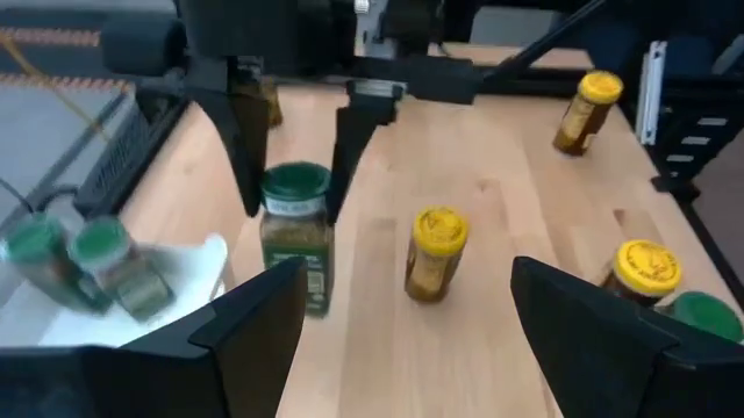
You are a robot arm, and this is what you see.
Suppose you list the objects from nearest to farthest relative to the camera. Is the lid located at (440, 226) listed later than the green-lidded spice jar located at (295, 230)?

Yes

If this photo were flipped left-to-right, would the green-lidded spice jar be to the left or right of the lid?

Right

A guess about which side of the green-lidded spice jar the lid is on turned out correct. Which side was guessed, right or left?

Right

